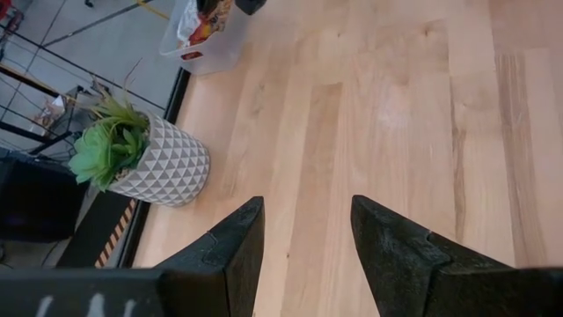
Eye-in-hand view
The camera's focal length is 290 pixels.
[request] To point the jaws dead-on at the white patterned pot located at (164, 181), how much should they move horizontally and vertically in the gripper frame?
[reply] Shift 185 millimeters left and 115 millimeters down.
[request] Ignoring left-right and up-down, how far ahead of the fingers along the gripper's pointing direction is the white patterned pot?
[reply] The white patterned pot is 285 millimeters ahead.
